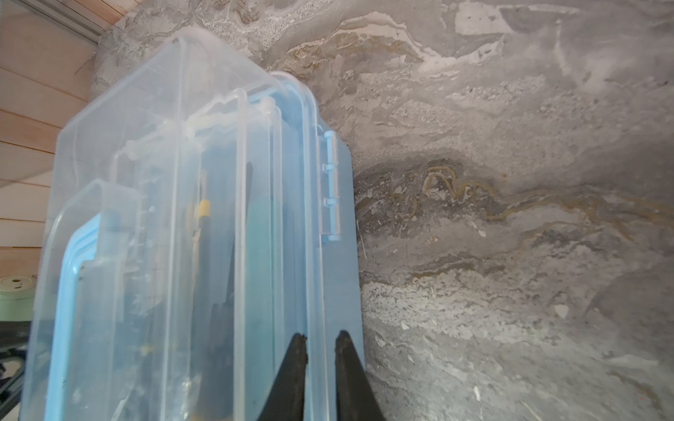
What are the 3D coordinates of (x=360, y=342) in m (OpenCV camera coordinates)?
(0.014, 0.080, 0.162)

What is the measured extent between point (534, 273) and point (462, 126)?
8.6 centimetres

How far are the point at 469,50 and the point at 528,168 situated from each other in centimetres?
7.9

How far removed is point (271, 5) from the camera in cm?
24.8

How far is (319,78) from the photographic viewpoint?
0.21 m

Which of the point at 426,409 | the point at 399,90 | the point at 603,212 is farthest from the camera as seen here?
the point at 399,90

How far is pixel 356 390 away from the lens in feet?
0.22

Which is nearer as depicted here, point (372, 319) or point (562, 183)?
point (562, 183)

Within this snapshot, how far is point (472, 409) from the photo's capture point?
0.465 feet

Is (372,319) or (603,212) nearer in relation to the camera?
(603,212)

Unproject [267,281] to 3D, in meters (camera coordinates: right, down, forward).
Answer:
(-0.029, 0.027, 0.099)

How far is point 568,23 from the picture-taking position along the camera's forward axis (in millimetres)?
142

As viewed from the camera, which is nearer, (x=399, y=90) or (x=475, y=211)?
(x=475, y=211)

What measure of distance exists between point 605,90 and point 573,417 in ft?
0.48

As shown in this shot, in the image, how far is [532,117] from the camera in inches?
5.68

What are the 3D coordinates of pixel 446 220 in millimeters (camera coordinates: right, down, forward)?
(66, 5, 157)

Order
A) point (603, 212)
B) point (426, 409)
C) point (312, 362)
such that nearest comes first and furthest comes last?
point (312, 362) < point (603, 212) < point (426, 409)

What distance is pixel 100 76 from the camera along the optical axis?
17.71 inches

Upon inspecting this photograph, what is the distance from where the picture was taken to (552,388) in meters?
0.13

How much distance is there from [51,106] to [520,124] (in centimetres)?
78.9

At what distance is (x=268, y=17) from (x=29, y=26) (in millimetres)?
586

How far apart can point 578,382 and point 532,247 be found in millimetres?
59

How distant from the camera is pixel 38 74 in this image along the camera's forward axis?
0.45 meters
